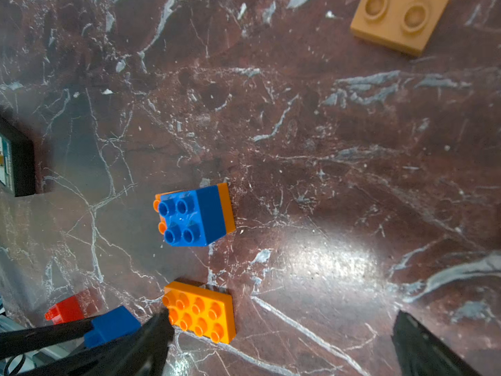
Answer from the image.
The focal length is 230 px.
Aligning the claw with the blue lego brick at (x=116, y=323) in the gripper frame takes 10.9 cm left and 5.2 cm down.
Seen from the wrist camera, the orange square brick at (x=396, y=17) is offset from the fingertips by 4.6 cm right.
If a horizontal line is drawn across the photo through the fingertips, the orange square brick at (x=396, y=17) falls above it.
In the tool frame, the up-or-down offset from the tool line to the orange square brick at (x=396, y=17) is 10.5 cm up.
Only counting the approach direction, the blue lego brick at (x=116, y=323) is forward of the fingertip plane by 3.6 cm.
